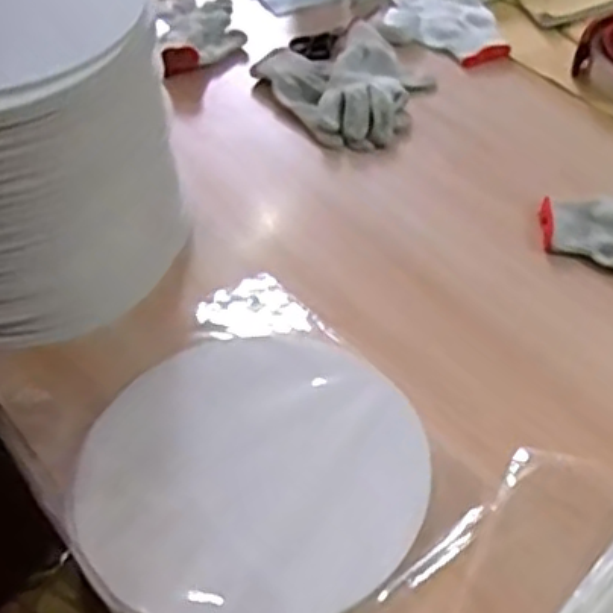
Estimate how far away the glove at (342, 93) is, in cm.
95.3
